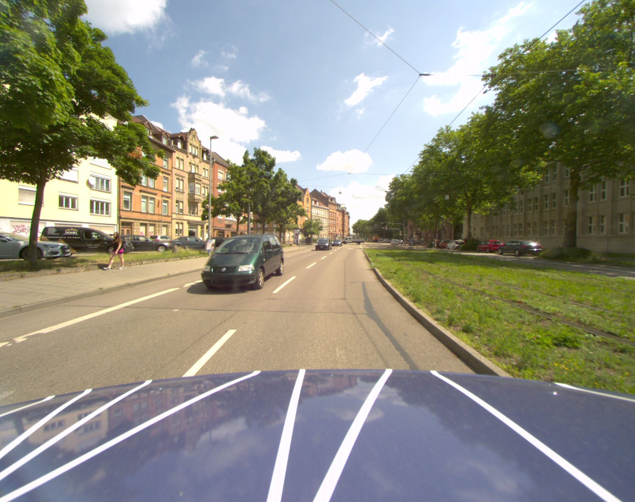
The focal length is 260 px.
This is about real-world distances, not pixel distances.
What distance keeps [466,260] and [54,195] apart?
1379 inches

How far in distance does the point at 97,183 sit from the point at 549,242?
182 feet

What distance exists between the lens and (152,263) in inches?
507

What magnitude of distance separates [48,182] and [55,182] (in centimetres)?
32

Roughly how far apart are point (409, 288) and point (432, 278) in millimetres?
3556

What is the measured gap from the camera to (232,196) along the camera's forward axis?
21.7 metres

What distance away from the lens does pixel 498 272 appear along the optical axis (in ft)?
35.9

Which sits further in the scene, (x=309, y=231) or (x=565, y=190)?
(x=309, y=231)

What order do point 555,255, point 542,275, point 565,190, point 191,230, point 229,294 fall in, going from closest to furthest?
point 229,294, point 542,275, point 555,255, point 565,190, point 191,230

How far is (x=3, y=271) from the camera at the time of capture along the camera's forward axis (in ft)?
27.0

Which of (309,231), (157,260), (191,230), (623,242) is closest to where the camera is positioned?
(157,260)

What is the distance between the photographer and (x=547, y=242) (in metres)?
35.7

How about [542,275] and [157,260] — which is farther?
[157,260]

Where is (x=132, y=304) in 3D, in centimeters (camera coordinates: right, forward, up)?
(-494, 656, -142)

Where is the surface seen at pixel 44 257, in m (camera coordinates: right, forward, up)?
(-12.60, 11.01, -0.31)

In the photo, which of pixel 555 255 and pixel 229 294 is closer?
pixel 229 294

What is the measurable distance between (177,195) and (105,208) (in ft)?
41.2

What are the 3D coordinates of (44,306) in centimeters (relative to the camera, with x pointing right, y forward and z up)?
(-662, 584, -133)

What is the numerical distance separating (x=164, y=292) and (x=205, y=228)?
41.5 meters

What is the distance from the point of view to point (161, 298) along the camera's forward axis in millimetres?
7232

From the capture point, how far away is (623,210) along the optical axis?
26.1 m

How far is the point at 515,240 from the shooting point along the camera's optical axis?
4246cm

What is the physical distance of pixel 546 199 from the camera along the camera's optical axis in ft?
119
